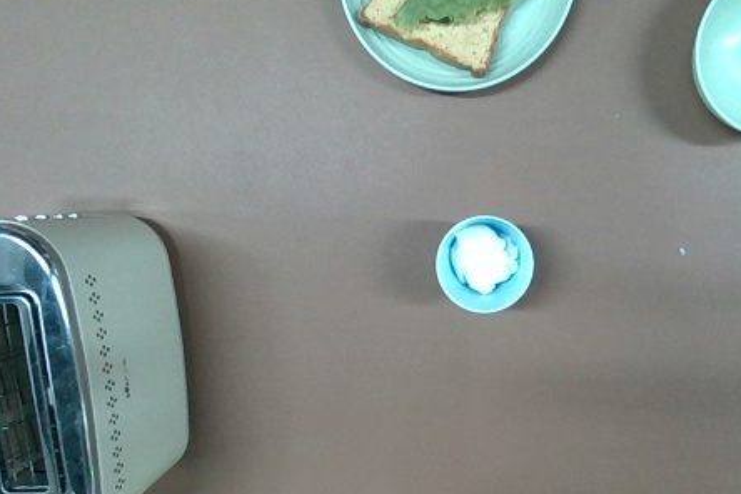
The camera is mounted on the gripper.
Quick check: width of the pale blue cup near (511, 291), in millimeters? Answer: about 80 mm
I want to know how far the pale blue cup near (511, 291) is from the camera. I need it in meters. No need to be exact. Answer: about 0.54 m
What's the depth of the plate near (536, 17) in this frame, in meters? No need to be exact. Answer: about 0.54 m
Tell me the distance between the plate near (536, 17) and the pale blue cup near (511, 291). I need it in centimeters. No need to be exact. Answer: about 23 cm
